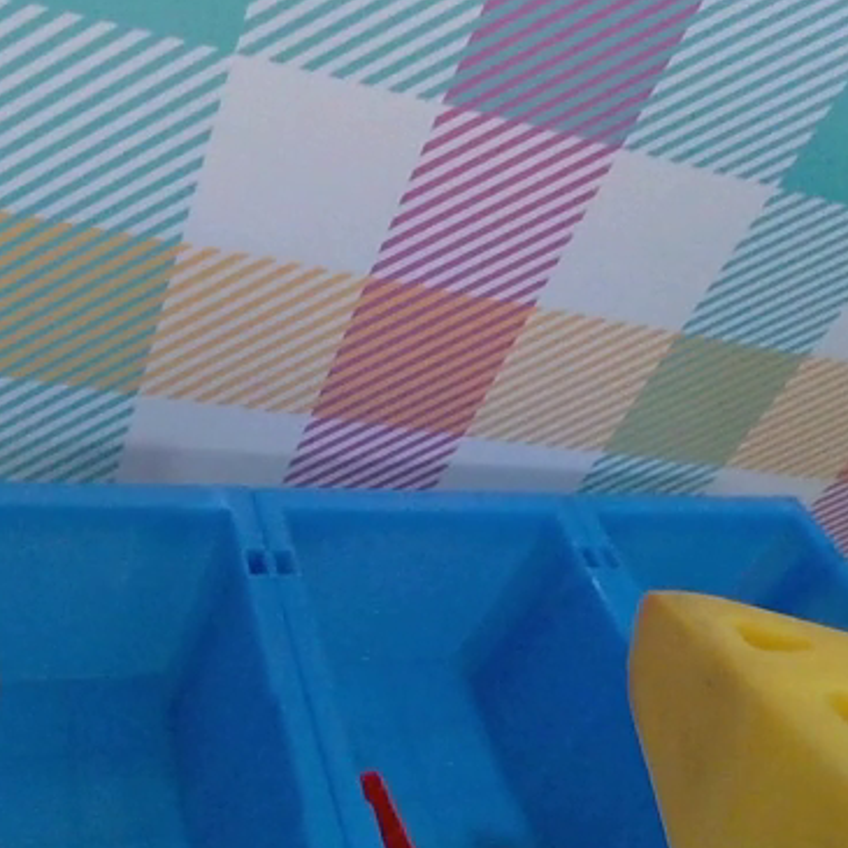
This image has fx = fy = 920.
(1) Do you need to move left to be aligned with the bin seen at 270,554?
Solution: yes
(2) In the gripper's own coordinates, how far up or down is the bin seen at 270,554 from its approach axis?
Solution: down: 16cm
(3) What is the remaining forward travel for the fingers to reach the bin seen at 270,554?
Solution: 20cm
